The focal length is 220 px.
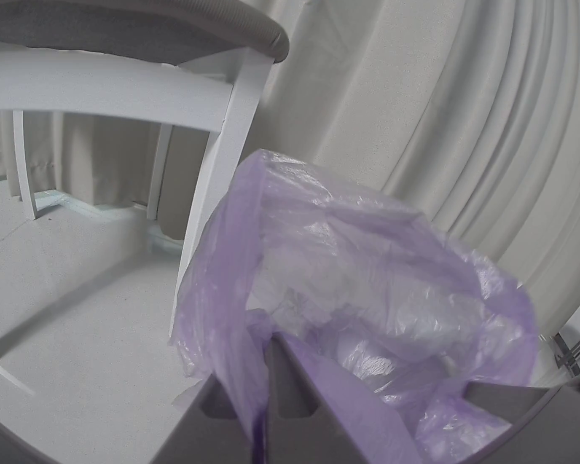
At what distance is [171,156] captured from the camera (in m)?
0.409

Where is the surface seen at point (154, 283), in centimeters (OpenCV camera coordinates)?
(-27.0, 10.9, 38.0)

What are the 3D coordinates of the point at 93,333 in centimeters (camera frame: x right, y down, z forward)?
(-32.4, 18.3, 25.9)

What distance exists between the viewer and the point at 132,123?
1.207 ft

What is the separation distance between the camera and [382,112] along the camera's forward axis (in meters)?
0.316

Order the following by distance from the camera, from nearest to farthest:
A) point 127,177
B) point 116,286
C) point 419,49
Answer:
point 419,49, point 116,286, point 127,177

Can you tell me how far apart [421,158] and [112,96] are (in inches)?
17.72

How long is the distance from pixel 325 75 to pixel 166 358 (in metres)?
0.545

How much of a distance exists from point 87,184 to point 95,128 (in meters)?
0.144

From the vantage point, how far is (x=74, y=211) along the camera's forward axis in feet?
1.298

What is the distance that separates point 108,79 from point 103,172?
1.423 feet

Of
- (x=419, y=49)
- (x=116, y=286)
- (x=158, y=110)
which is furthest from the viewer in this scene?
(x=116, y=286)

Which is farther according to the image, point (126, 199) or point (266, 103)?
point (126, 199)

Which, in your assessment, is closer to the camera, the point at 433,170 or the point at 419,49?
the point at 419,49

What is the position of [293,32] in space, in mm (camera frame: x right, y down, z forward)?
(15, -277, 234)

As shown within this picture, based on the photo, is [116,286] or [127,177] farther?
[127,177]

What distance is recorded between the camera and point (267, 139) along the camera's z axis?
0.338m

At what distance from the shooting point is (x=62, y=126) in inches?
11.66

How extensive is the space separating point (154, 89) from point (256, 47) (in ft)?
0.252

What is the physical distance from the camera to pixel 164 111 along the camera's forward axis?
0.127 metres

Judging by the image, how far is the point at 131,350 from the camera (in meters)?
0.272

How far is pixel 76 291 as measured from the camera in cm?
28.7

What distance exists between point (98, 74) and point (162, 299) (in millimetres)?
387
